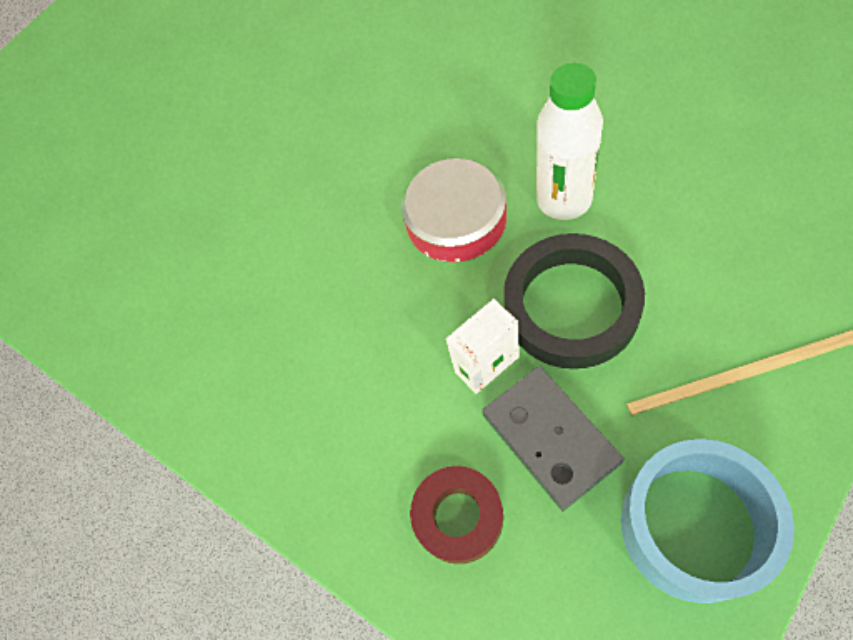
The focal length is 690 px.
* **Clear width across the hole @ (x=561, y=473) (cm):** 1.5
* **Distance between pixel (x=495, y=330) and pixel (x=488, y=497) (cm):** 11.2
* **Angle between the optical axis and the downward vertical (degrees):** 26
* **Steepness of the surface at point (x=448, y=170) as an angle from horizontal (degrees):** 0
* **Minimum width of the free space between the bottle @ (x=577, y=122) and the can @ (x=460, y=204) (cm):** 2.7
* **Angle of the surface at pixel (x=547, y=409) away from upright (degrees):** 90
